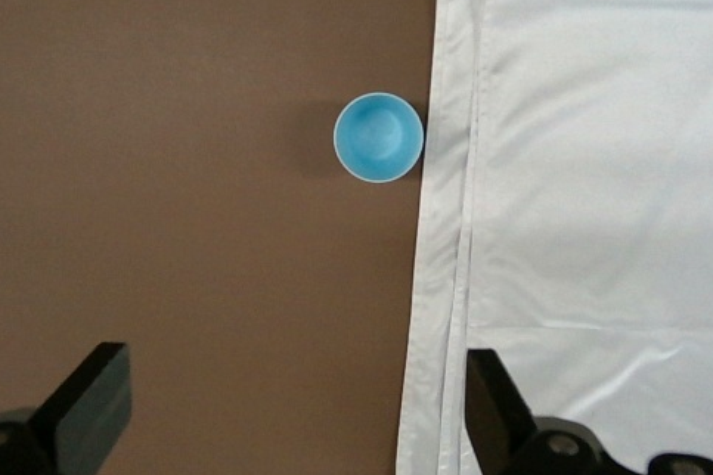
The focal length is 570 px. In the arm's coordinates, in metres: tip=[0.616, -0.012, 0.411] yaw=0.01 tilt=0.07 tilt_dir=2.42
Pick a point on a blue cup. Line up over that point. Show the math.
Blue cup: at (378, 130)
Where the gripper would land: (346, 201)
Offset right in the picture ≈ 0.034 m
Offset up in the picture ≈ 0.071 m
Picture right, in the arm's axes = (cos(yaw), sin(yaw)) = (cos(0.01), sin(0.01)) = (1.000, 0.010)
Picture up, in the arm's axes = (-sin(yaw), cos(yaw)) = (-0.010, 1.000)
Move = offset right × picture right + offset up × picture up = 0.034 × (1.000, 0.010) + 0.071 × (-0.010, 1.000) = (0.033, 0.071) m
Goal = tip + move = (0.616, -0.012) + (0.033, 0.071) = (0.649, 0.059) m
Distance to move = √(0.033² + 0.071²) = 0.078 m
Lined up before moving (within 0.02 m)? 0.078 ≥ 0.02, so no
